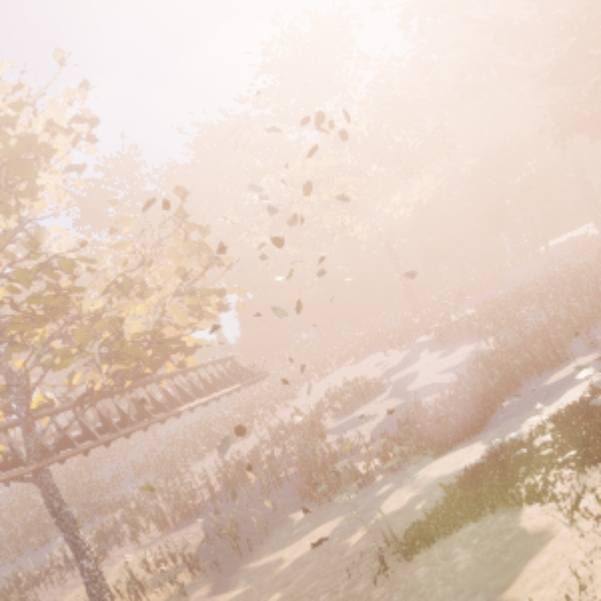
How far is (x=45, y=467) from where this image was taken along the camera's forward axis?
24520 millimetres

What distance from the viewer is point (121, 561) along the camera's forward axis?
3104 cm

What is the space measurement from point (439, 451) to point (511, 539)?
10924 millimetres

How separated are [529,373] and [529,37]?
2961 cm

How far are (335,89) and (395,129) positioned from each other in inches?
263

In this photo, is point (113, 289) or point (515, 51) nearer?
point (113, 289)

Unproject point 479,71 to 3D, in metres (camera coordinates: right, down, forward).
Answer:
(14.08, -17.88, 47.69)

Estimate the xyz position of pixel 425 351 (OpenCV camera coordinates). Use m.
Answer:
(8.52, 3.35, 41.83)

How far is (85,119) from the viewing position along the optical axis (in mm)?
27331

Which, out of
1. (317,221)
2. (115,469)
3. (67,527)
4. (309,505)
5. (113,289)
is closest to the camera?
(113,289)

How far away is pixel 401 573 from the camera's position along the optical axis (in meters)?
13.9

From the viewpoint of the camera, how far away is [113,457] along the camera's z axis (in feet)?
202

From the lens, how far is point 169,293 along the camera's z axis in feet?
81.0

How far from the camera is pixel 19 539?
41.6 m

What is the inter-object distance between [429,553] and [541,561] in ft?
12.5

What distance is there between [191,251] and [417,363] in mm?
18709

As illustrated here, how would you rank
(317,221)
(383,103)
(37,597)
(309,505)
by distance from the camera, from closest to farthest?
(309,505), (37,597), (383,103), (317,221)

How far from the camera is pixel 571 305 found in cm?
3459

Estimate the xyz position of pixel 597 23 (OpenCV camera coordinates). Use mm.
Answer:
(19568, -18275, 38896)

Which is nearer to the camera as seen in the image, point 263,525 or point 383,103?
point 263,525

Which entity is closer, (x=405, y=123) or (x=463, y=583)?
(x=463, y=583)

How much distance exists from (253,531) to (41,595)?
12310 mm

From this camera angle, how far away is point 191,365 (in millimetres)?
29612
